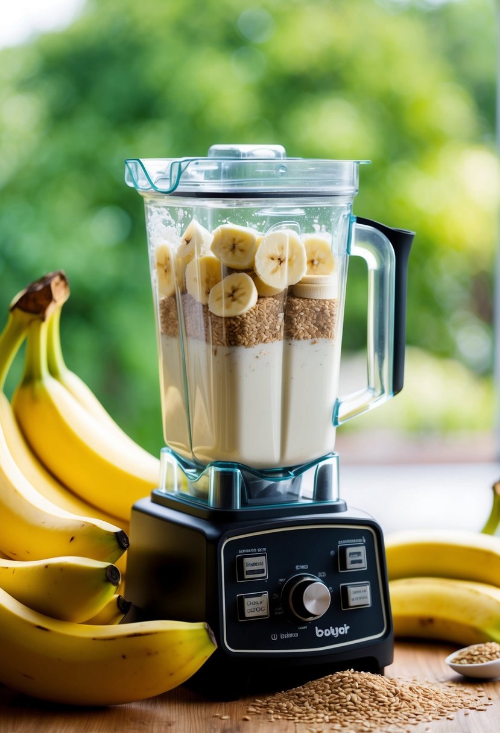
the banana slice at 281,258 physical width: 3.8 cm
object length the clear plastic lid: 17.2 cm
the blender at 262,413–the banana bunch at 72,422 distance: 20.8 cm
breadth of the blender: 17.7 cm
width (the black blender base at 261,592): 20.2 cm
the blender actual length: 40.9 cm
